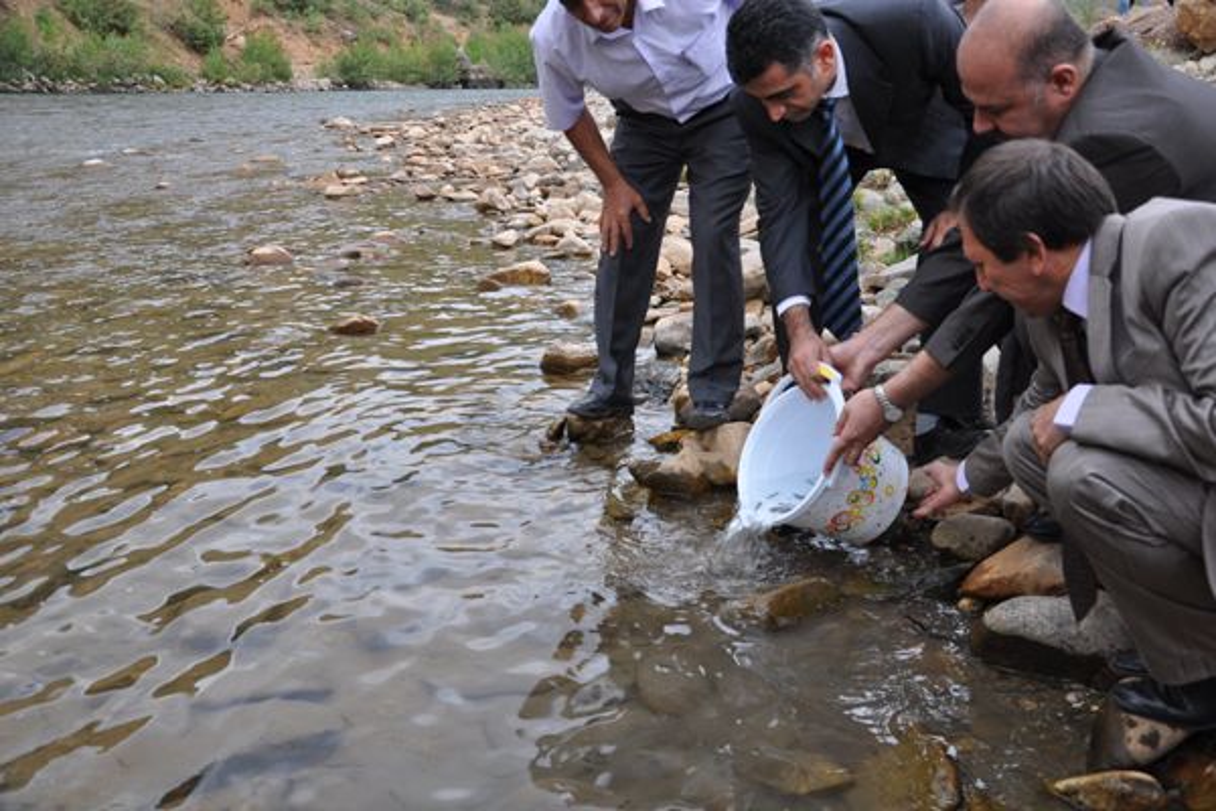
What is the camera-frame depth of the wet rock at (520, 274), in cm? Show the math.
Opposite edges: (481, 280), (551, 274)
Physical size parallel to the image plane ≈ 37.9 cm
Size in pixels = sqrt((551 - 481)^2 + (280 - 274)^2) = 70 px
Focal length ≈ 1160 px
Depth = focal length * physical size / size in pixels = 1160 * 37.9 / 70 = 628.1 cm
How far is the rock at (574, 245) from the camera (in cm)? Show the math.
Opposite edges: (559, 239), (591, 254)
Physical size parallel to the image plane ≈ 21.4 cm
Size in pixels = sqrt((591 - 559)^2 + (254 - 239)^2) = 35 px
Depth = focal length * physical size / size in pixels = 1160 * 21.4 / 35 = 709.3 cm
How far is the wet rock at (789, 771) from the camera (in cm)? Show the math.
Opposite edges: (739, 766), (853, 779)
Physical size parallel to the image plane ≈ 20.5 cm
Size in pixels = sqrt((853 - 739)^2 + (779 - 766)^2) = 115 px
Depth = focal length * physical size / size in pixels = 1160 * 20.5 / 115 = 206.8 cm
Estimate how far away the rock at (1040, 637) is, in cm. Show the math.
Opposite edges: (970, 639), (1126, 641)
Physical size parallel to the image plane ≈ 31.4 cm
Size in pixels = sqrt((1126 - 970)^2 + (641 - 639)^2) = 156 px
Depth = focal length * physical size / size in pixels = 1160 * 31.4 / 156 = 233.5 cm
